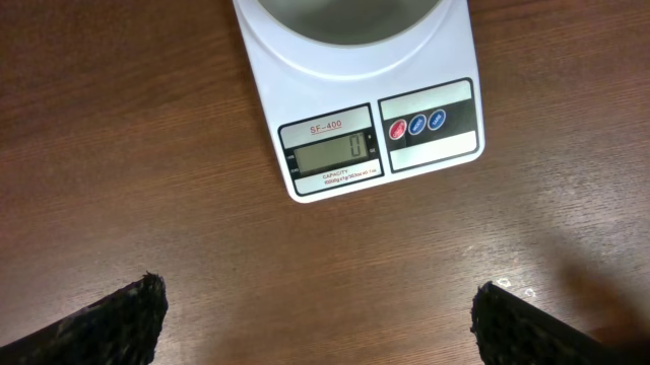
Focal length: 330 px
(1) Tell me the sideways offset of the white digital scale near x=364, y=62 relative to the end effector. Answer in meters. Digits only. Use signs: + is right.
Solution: 0.026
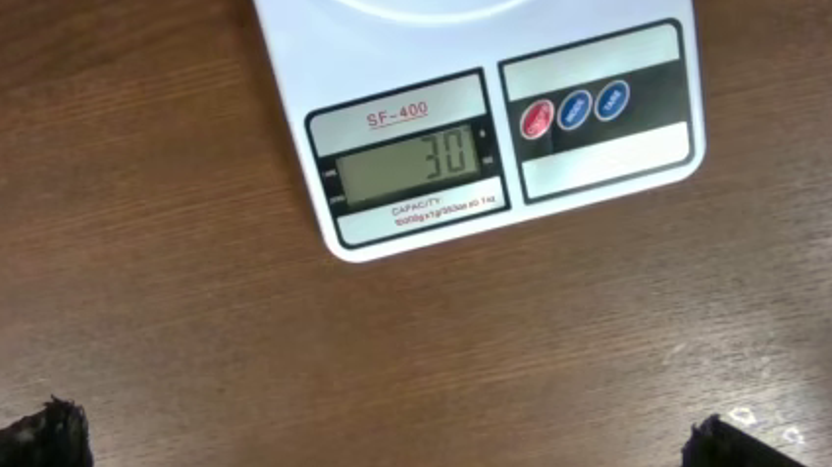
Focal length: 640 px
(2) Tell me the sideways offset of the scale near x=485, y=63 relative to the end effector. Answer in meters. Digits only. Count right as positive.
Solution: 0.033
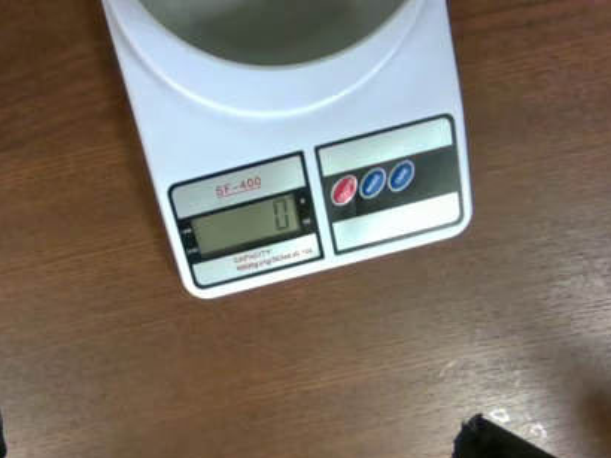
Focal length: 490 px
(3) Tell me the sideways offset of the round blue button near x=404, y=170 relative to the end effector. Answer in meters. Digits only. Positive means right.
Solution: 0.083
